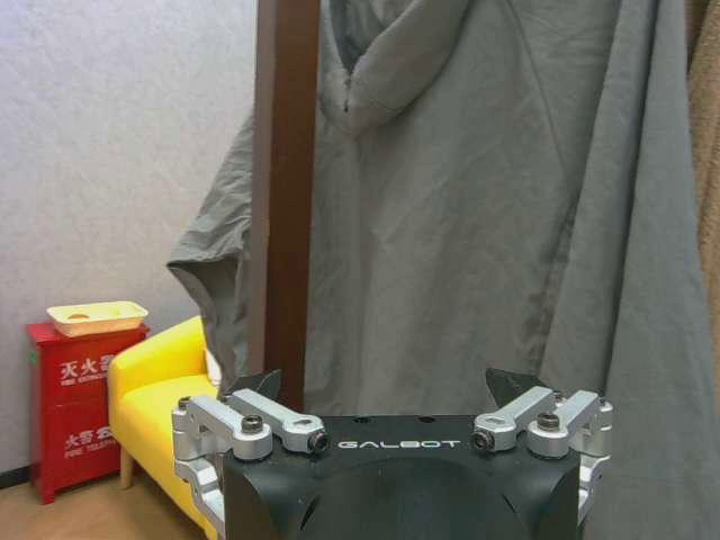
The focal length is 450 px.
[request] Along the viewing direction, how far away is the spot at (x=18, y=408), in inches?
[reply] About 63.0in.
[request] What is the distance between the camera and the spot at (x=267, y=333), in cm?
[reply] About 31.8cm.
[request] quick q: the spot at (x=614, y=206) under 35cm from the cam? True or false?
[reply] True.
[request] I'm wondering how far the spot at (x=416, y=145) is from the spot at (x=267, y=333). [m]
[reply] About 0.165m.
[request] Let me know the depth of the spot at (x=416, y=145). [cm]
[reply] About 28.1cm.
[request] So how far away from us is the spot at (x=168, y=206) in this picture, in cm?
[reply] About 188.7cm.
